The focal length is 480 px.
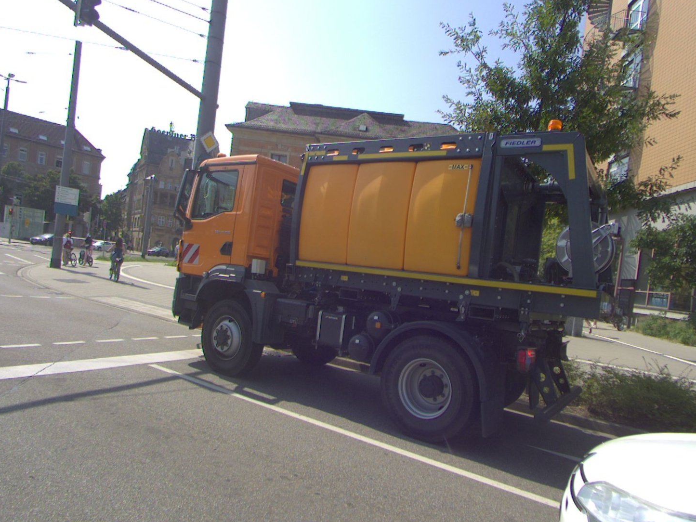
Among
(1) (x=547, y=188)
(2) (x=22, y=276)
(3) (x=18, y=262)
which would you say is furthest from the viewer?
(3) (x=18, y=262)

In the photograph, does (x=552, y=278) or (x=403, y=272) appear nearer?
(x=403, y=272)

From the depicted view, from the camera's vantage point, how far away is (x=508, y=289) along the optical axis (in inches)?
177

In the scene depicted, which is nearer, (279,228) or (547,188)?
(547,188)

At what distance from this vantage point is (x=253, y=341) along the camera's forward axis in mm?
6178

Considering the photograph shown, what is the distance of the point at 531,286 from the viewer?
14.2ft

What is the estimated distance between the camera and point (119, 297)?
14.6m

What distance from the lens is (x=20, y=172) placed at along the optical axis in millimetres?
72089

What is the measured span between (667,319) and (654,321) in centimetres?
54

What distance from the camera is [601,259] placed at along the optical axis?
14.0 ft

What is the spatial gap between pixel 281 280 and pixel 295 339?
2.95ft

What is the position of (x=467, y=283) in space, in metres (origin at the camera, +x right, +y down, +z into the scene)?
(1.18, 0.22, 4.66)

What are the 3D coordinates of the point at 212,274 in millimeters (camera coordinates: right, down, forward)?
(-1909, 182, 6689)

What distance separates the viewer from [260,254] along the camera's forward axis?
668 cm

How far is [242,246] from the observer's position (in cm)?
652

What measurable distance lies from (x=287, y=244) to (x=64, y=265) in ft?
75.3

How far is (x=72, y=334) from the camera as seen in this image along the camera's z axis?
7.90 meters

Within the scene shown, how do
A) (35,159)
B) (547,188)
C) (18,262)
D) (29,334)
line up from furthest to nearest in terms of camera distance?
(35,159)
(18,262)
(29,334)
(547,188)

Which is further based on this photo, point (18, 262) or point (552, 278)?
point (18, 262)

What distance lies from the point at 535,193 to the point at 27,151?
3647 inches

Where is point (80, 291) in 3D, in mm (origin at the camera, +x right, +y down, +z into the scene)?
(-8525, 940, 15218)

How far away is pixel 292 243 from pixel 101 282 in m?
14.2

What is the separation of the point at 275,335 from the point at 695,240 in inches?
927
